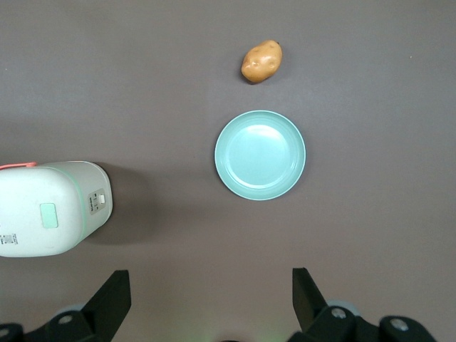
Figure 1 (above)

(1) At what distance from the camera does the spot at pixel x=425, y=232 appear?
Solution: approximately 64.0 cm
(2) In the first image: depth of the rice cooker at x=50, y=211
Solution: approximately 47.1 cm
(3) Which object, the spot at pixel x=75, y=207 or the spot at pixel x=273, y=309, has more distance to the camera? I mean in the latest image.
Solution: the spot at pixel x=273, y=309
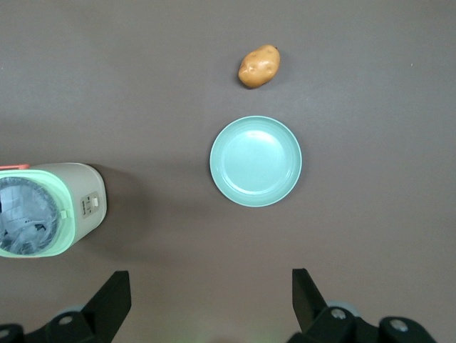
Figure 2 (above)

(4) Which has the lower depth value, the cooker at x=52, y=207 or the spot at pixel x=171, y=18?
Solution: the cooker at x=52, y=207
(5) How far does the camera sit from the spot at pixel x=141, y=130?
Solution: approximately 61.8 cm
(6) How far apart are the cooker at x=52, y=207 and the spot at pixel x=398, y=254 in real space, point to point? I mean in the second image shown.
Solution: approximately 73.5 cm
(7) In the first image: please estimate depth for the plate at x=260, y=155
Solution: approximately 61.4 cm
